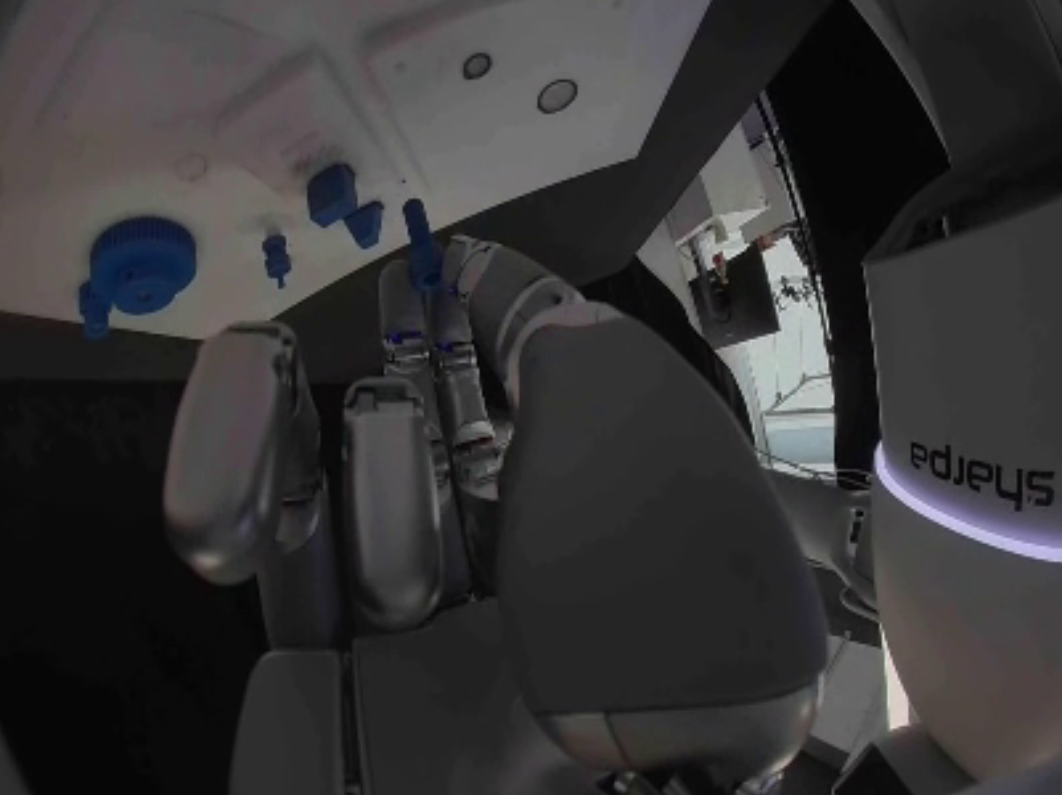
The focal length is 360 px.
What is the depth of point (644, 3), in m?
0.122
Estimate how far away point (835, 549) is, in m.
0.349
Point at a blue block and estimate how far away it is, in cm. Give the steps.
Location: (332, 192)
Edge pixels: (332, 165), (332, 223)
Size in the image = 223 - 165 = 58 px
Physical size ~ 2.3 cm
Distance = focal length * physical size / size in the image = 360 * 2.3 / 58 = 14.3 cm
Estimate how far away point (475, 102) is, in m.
0.147
